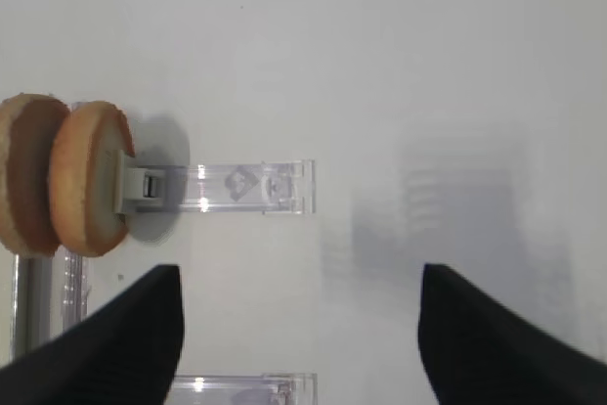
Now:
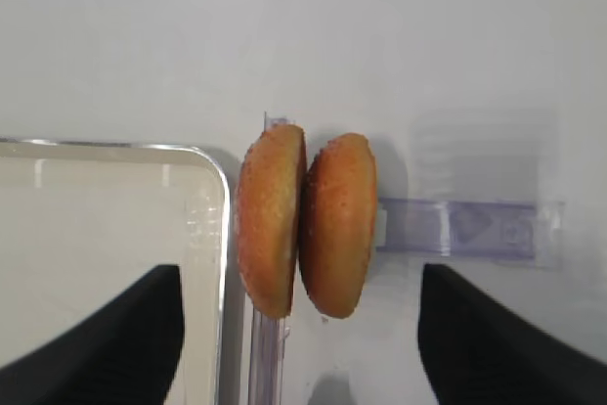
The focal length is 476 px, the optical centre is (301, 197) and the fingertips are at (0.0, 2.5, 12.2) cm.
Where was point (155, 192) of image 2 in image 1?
out of view
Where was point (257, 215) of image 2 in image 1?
out of view
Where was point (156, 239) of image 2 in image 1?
out of view
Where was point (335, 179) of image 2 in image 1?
[63, 133]
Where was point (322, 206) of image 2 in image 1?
[52, 156]
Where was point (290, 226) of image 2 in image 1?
[4, 167]
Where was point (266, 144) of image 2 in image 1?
out of view
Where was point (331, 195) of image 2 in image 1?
[58, 146]
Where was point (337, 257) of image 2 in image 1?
[59, 196]
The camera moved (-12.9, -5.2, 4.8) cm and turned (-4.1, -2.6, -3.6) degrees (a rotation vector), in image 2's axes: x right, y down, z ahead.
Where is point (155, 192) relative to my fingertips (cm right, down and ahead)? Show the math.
In image 1: out of view, so can't triangulate
Depth by eye ≈ 31.3 cm
Right of the camera = (x - centre x) · depth / focal length = (155 - 301) · 31.3 / 476 = -9.6 cm
Down from the camera = (y - centre y) · depth / focal length = (192 - 197) · 31.3 / 476 = -0.3 cm
Offset = (right, down, depth) - fingertips = (-9.6, -0.3, 31.3) - (0.0, 2.5, 12.2) = (-9.6, -2.8, 19.1) cm
Between the fingers? no
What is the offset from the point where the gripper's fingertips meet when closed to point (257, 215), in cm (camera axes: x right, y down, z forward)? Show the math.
In image 1: out of view, so can't triangulate
Depth by eye ≈ 19.3 cm
Right of the camera = (x - centre x) · depth / focal length = (257 - 301) · 19.3 / 476 = -1.8 cm
Down from the camera = (y - centre y) · depth / focal length = (215 - 197) · 19.3 / 476 = 0.7 cm
Offset = (right, down, depth) - fingertips = (-1.8, 0.7, 19.3) - (0.0, 2.5, 12.2) = (-1.8, -1.8, 7.1) cm
Between the fingers? no
